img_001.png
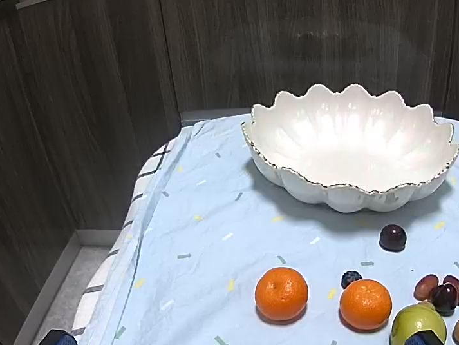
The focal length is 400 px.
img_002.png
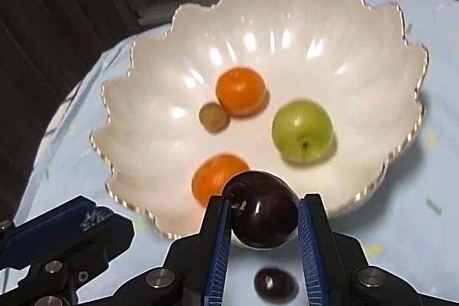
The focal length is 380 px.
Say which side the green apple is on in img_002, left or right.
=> Right.
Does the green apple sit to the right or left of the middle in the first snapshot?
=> Right.
